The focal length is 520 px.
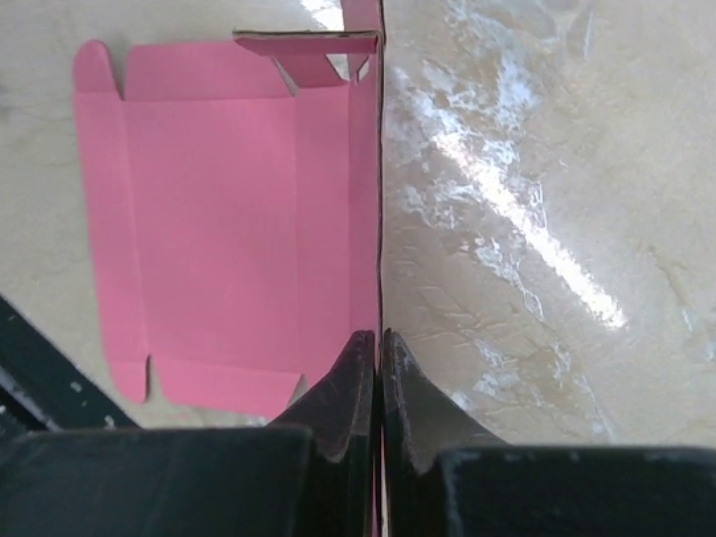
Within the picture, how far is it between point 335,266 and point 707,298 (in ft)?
0.558

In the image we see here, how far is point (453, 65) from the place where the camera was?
22.7 cm

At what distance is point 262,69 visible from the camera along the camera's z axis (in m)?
0.217

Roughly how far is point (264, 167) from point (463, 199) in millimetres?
89

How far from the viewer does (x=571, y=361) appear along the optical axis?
0.238 metres

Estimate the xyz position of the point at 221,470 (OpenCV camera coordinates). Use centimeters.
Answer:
(-0.8, 1.3, 3.2)

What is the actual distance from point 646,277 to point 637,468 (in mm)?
230

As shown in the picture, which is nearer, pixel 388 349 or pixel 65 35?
pixel 388 349

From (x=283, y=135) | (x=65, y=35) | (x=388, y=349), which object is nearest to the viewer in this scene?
(x=388, y=349)

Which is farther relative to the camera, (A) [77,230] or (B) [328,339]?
(A) [77,230]

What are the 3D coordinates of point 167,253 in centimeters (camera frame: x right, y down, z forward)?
(-8.6, -0.7, 23.9)

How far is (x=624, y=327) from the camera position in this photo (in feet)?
0.767

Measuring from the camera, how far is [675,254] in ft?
0.746

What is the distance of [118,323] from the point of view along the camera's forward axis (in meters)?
0.252

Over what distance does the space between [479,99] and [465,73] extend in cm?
1.3

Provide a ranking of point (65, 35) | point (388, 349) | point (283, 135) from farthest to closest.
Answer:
point (65, 35), point (283, 135), point (388, 349)

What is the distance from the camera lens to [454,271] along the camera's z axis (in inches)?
9.36

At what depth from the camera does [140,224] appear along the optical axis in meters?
0.240

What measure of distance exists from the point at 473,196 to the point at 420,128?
0.125 feet

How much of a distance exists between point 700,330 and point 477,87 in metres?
0.151

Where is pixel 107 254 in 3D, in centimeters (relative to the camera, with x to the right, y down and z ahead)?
(-11.6, -0.6, 24.8)

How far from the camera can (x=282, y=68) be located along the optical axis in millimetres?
213
